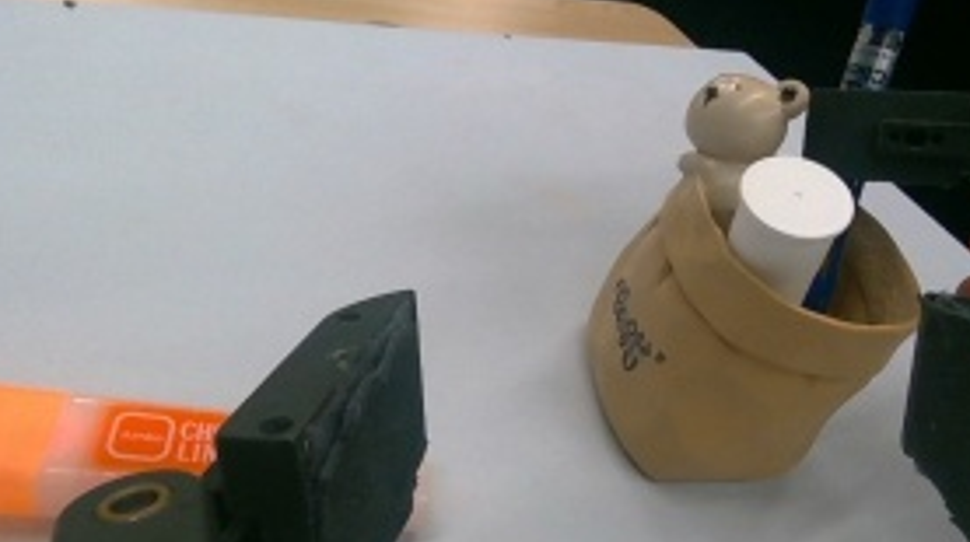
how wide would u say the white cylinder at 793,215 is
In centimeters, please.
2.5 cm.
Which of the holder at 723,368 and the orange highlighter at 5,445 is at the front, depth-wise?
The orange highlighter.
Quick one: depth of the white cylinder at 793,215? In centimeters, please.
17.4 cm.
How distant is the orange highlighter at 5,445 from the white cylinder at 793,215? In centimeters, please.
17.3 cm.
